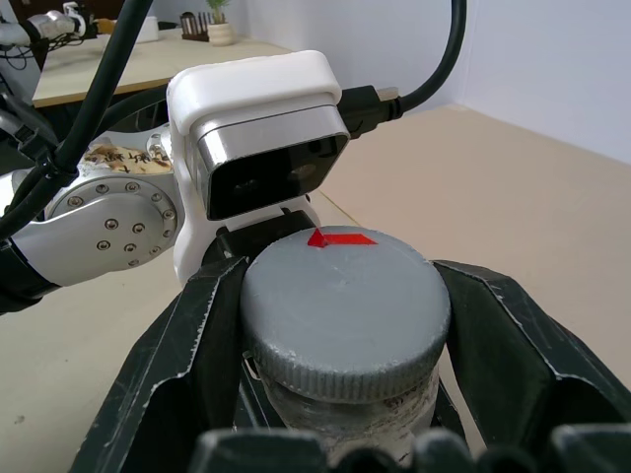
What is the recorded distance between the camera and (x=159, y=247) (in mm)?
198

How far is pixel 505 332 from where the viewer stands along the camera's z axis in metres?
0.068

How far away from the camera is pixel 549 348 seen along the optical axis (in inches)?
2.39

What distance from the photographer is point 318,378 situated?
0.073 metres

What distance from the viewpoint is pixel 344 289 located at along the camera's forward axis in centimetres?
8.9

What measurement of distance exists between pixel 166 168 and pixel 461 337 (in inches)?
5.95

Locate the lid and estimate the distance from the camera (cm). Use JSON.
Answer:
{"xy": [344, 305], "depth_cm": 8.5}

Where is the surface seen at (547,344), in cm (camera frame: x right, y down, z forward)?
(3.8, 1.7, 6.1)

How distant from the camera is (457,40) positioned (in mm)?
146

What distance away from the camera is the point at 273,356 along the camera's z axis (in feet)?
0.254

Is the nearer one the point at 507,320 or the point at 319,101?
the point at 507,320

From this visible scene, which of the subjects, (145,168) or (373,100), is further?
(145,168)

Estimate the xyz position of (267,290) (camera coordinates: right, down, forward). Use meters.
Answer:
(-0.010, 0.013, 0.090)

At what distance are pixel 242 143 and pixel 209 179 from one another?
0.041ft

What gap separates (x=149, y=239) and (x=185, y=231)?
5.0 cm

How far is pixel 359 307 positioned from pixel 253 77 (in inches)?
2.47

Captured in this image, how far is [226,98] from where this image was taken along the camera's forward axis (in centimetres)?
9.3
